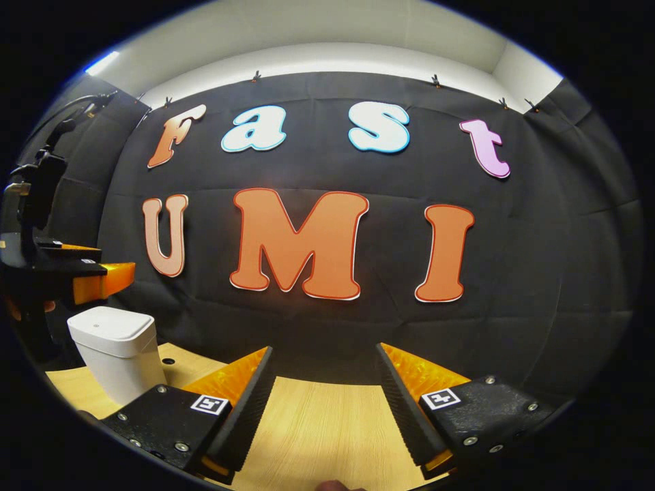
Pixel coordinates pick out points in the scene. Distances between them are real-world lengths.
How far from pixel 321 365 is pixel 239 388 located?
609mm

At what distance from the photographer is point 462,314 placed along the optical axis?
1.675ft

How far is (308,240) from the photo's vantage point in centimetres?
53.6

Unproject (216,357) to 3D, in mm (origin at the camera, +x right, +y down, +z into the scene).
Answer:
(-412, 477, 640)

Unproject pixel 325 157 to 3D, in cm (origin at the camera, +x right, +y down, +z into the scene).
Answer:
(-0.2, -26.8, 54.7)

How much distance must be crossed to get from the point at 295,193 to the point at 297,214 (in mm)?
65

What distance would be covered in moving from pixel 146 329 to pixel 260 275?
13.56 inches

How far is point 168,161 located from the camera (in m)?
0.600

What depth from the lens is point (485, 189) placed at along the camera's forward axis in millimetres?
499

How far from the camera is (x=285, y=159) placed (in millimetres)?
560

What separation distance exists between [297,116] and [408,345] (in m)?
0.848

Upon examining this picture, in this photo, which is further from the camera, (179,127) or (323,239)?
(179,127)

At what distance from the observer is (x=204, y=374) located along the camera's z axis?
53.8 cm

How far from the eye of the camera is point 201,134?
0.596m

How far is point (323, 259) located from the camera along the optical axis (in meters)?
0.534

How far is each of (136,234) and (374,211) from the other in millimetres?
823

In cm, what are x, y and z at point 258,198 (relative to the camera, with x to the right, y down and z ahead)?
(-18.2, -14.5, 55.3)

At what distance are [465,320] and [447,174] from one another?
0.473m

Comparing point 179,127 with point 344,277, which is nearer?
point 344,277

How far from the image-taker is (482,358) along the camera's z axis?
504 mm
